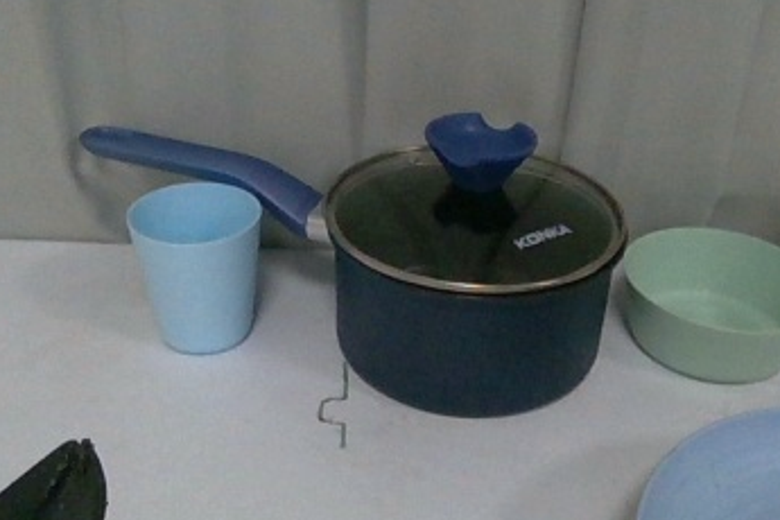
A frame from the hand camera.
required jaw opening for the light blue cup ... 6.5 cm
the light blue cup depth (from camera) ... 54.8 cm
length of the light blue cup ... 10.3 cm
